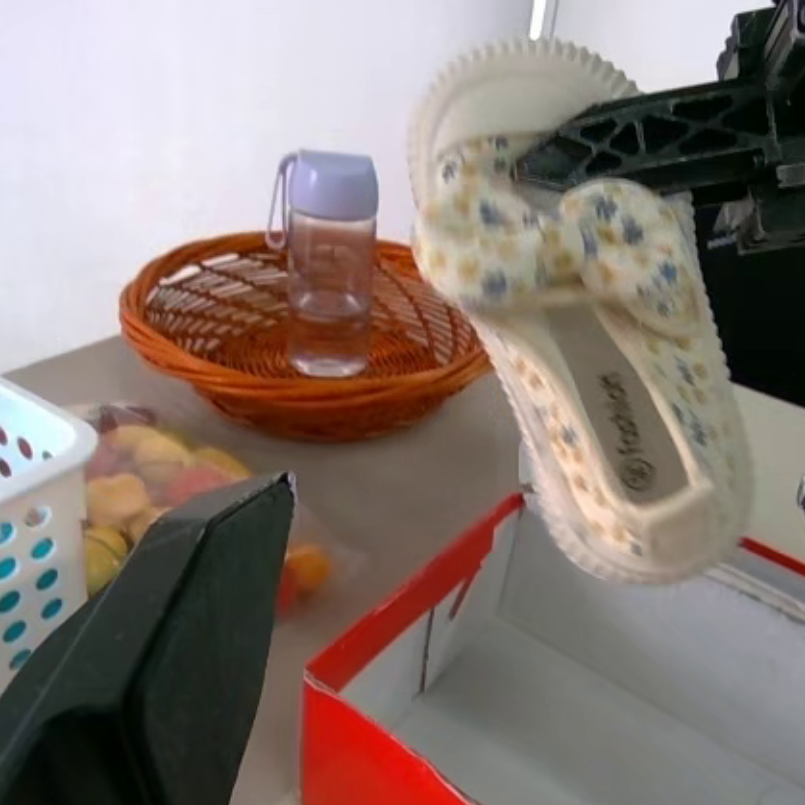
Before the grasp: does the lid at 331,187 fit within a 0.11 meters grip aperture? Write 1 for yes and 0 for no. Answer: 1
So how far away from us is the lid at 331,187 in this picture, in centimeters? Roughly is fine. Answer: 45
